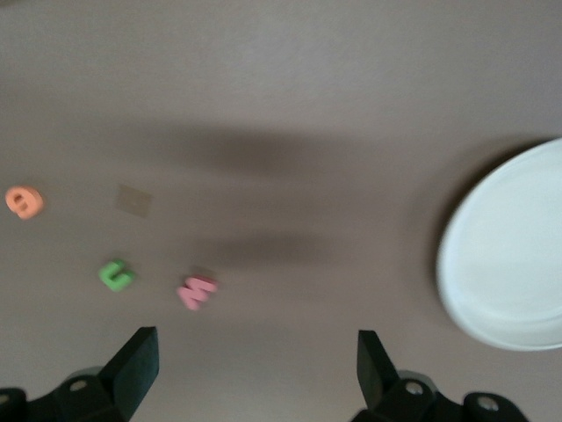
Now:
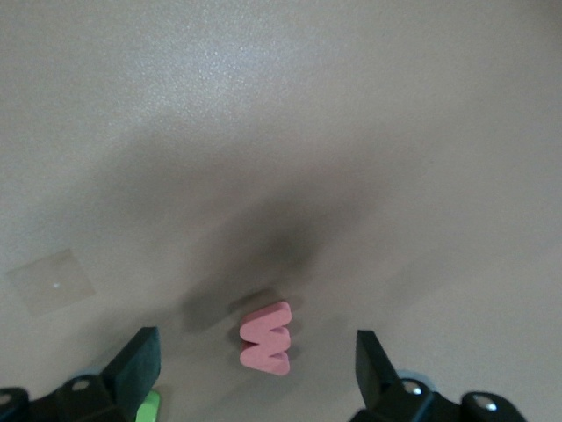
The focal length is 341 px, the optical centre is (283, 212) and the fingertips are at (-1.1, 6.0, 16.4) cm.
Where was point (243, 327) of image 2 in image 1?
[189, 278]
